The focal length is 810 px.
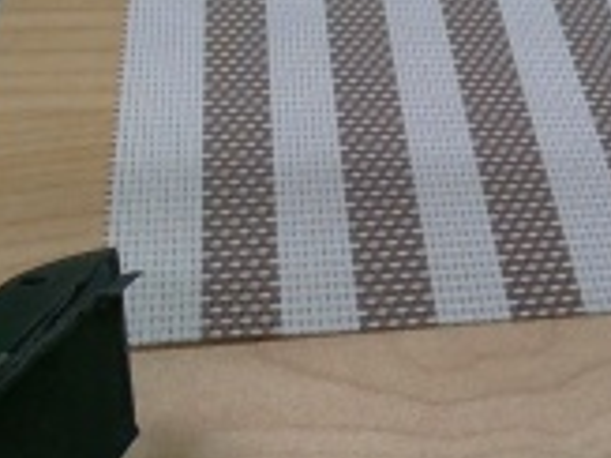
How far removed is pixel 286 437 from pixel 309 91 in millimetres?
64

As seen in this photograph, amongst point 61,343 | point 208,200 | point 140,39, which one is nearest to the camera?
point 61,343

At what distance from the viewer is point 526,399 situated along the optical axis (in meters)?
0.111

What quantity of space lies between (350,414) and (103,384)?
0.127 ft

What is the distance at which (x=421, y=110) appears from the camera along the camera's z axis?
14.3cm

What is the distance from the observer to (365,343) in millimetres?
117

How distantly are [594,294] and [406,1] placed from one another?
7.1cm

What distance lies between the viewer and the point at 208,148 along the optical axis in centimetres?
13.9

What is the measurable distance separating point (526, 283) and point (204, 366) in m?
0.050

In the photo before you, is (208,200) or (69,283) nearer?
(69,283)

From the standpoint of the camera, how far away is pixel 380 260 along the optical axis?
125mm

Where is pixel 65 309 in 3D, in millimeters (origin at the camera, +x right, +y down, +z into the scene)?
(-23, 8, 80)

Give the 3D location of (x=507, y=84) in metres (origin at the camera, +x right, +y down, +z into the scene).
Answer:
(0.037, -0.026, 0.146)

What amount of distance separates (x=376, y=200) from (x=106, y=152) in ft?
0.149

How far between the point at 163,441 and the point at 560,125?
85 millimetres

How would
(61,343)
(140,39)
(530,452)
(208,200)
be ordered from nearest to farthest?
(61,343) → (530,452) → (208,200) → (140,39)

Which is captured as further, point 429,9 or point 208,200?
point 429,9

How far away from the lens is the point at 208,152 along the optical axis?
0.453 ft

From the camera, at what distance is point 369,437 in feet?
0.358

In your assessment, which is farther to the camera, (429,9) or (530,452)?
(429,9)

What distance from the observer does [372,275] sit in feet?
0.405

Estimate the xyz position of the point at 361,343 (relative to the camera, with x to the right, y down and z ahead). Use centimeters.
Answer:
(0.8, 1.7, 11.7)

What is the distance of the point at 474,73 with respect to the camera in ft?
0.485
